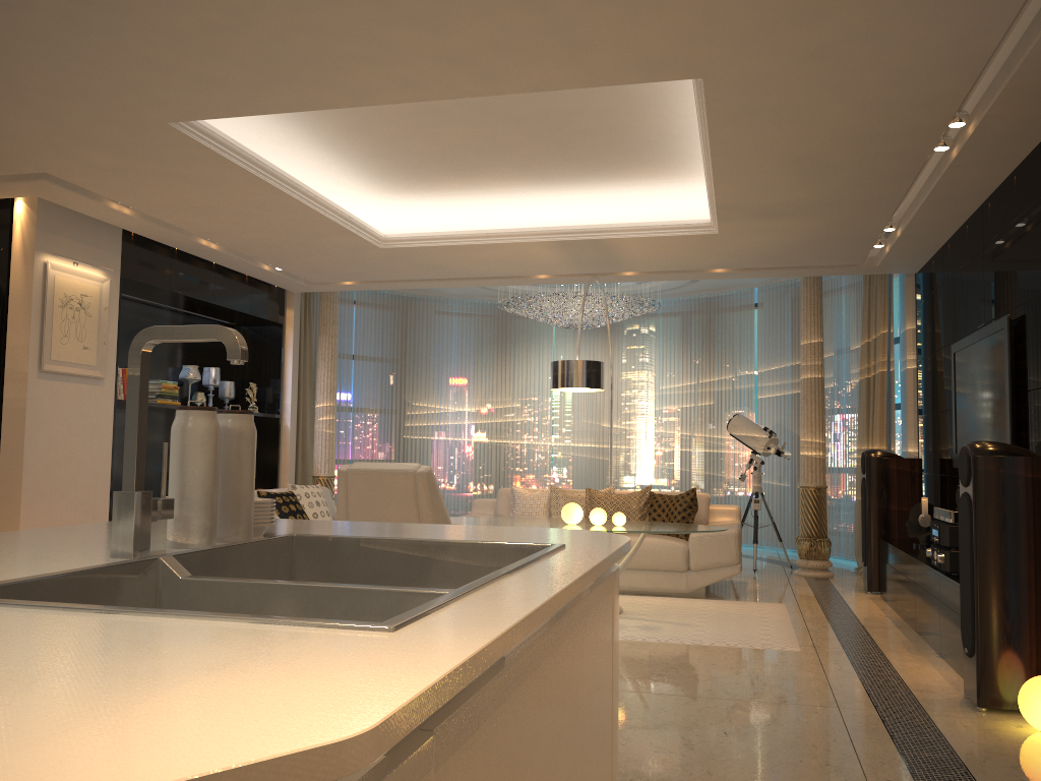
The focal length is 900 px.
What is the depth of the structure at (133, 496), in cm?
122.7
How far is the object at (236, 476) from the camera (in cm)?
146.1
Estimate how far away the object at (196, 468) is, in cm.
135.8
